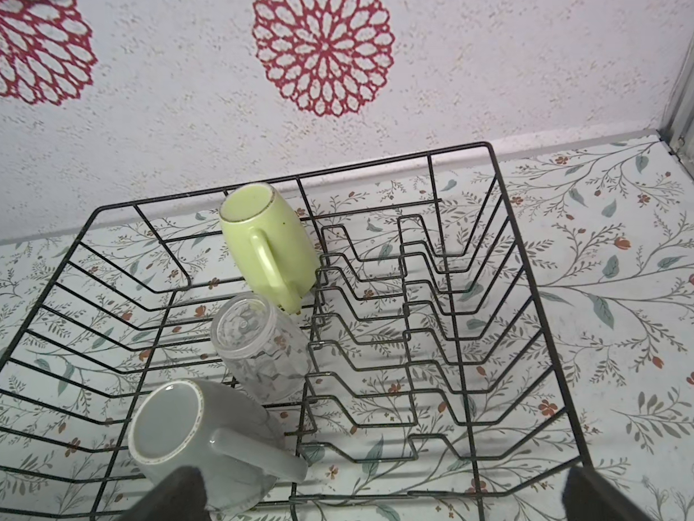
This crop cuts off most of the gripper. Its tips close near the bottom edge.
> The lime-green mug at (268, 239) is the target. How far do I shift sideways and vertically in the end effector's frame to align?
Left 4.6 inches, then down 1.7 inches.
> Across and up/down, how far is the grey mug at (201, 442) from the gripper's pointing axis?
Left 4.8 inches, then down 4.3 inches.
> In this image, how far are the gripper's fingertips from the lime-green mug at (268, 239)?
11.9 inches.
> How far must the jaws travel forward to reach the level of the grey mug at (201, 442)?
4.3 inches.
